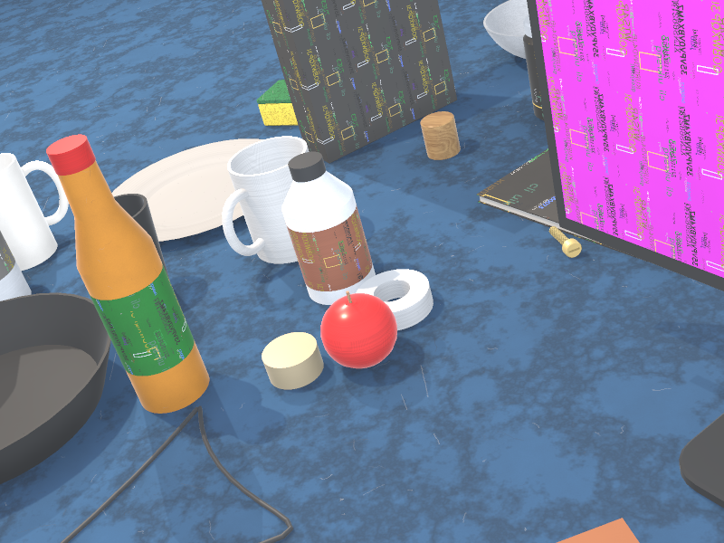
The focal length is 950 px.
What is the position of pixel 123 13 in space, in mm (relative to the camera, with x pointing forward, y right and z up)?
(1908, -480, 520)

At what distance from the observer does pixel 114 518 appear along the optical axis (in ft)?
2.239

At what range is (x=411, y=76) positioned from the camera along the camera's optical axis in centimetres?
110.8

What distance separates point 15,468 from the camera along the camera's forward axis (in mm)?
738

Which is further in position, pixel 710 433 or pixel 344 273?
pixel 344 273

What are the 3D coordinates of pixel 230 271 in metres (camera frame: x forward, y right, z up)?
(0.938, -0.130, 0.000)

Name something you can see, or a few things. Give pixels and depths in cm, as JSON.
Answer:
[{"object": "bottle", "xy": [128, 286], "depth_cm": 70.8}, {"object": "cap", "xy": [292, 360], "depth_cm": 75.2}]

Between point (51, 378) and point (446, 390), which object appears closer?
point (446, 390)

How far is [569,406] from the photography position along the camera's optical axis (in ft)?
2.190

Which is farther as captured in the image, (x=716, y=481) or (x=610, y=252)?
(x=610, y=252)

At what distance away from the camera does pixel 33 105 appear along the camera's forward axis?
154.0cm

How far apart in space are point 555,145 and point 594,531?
26.3cm

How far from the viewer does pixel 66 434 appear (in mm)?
762

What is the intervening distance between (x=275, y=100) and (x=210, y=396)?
0.530 meters

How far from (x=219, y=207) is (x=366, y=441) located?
0.446 meters

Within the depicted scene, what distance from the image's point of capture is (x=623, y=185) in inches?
24.37

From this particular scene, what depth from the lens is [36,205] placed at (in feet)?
3.434

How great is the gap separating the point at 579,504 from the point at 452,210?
0.403 metres
